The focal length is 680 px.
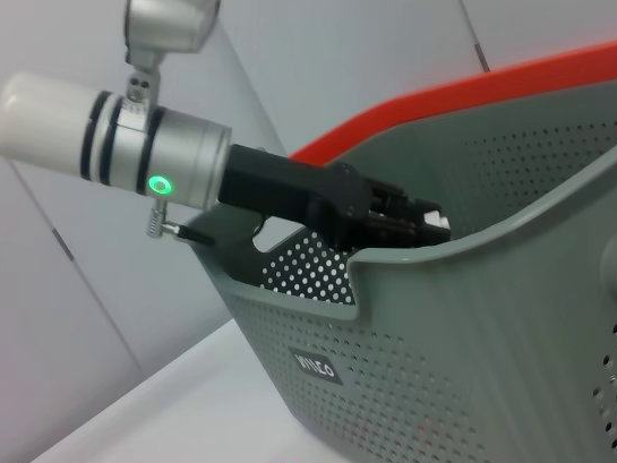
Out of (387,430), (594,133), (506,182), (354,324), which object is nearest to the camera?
(354,324)

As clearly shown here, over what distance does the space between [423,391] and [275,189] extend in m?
0.158

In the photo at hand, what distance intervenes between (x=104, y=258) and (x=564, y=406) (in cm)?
63.9

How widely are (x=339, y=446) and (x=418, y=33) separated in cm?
33.1

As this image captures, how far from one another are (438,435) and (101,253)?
0.573 meters

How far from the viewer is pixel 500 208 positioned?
1.844ft

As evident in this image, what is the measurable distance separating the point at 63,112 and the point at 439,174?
0.325 metres

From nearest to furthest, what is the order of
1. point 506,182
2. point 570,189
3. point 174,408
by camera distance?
point 570,189 < point 506,182 < point 174,408

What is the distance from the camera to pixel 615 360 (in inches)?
12.04

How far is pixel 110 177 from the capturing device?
41.6cm

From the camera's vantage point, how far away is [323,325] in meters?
0.380

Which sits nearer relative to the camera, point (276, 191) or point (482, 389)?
point (482, 389)

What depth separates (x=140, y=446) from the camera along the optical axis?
2.172ft

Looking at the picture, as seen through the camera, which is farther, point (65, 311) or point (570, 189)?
point (65, 311)

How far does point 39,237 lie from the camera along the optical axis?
794 mm

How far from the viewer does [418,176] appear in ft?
1.998

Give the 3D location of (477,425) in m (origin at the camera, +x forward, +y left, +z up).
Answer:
(0.322, -0.078, -0.089)

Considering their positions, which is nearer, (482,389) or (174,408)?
(482,389)

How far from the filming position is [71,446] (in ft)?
2.419

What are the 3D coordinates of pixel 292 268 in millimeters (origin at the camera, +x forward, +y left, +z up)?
(590, 14, -32)

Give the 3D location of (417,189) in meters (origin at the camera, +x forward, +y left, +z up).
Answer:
(0.615, -0.097, 0.038)

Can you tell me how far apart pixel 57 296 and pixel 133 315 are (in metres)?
0.093

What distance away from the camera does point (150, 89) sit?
408 millimetres
